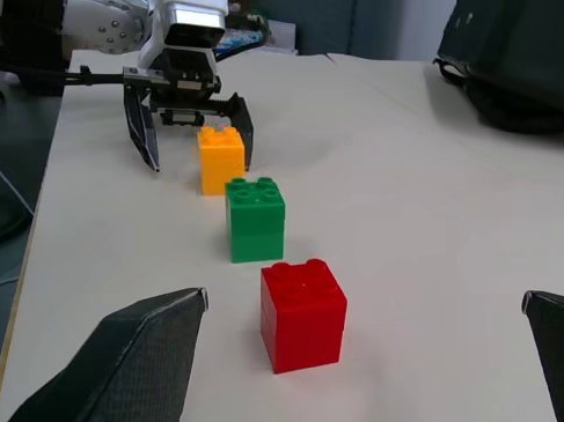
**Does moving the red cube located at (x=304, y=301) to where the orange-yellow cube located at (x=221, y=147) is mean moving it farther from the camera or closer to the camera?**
Farther

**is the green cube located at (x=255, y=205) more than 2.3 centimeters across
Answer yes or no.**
Yes

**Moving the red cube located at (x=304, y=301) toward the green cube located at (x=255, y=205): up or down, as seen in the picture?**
Up

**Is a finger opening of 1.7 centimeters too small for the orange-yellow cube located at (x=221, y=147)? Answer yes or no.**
Yes

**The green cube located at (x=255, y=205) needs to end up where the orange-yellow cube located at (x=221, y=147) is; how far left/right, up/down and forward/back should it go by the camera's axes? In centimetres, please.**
3.4 centimeters to the left / 4.9 centimeters up / 5.7 centimeters forward

